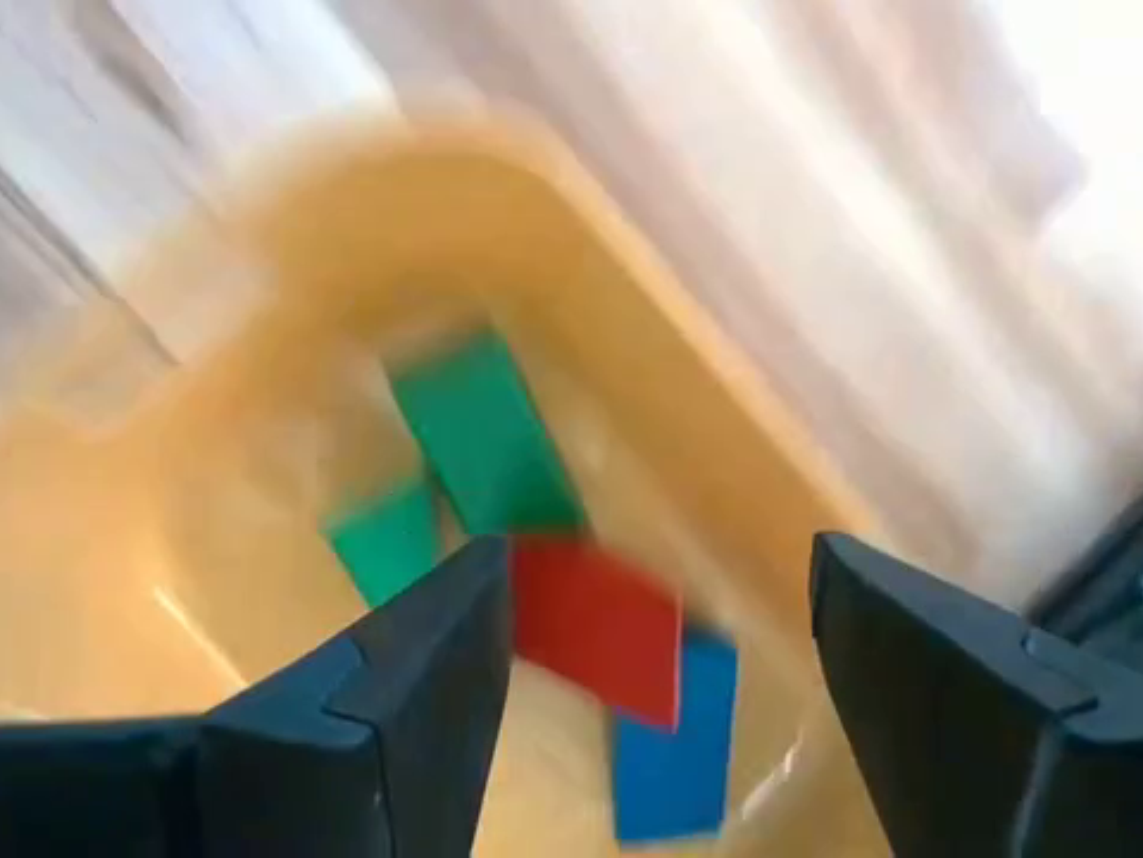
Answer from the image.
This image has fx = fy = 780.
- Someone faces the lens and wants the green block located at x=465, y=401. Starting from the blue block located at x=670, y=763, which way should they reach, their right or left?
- Right.
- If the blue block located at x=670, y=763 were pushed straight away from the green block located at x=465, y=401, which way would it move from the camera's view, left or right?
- Right.
